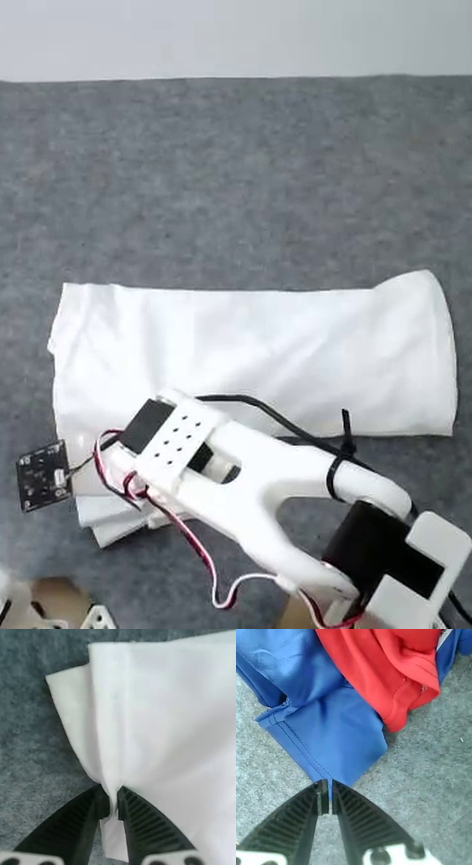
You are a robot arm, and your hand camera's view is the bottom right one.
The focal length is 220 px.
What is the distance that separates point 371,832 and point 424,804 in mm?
130

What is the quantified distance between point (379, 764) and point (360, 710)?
5.6 centimetres

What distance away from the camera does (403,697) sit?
0.17m

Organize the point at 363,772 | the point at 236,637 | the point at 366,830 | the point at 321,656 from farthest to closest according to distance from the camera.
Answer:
the point at 363,772 → the point at 321,656 → the point at 236,637 → the point at 366,830

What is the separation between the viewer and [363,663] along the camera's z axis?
0.474 feet

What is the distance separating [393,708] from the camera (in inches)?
6.37

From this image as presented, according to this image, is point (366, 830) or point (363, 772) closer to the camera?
point (366, 830)

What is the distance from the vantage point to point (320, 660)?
150mm

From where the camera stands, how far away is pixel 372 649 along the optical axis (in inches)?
5.67

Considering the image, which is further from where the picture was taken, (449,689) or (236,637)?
(449,689)

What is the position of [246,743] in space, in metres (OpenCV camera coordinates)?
(-0.098, -0.003, 0.198)

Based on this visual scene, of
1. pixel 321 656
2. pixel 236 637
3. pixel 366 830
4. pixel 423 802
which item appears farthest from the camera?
pixel 423 802

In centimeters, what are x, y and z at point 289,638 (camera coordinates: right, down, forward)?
(-3.9, -6.4, 13.1)

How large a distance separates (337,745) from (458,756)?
10.5 centimetres

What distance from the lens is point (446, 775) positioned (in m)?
0.20

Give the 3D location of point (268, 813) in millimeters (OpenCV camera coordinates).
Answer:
(-83, 65, 211)

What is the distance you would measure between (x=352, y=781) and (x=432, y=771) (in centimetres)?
7.2

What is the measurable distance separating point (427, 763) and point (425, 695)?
6.0cm

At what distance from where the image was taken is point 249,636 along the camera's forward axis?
0.12 m

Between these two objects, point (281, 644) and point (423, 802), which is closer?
point (281, 644)

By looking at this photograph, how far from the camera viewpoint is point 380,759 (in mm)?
199

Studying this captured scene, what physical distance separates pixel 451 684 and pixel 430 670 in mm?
38

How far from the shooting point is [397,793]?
204 mm
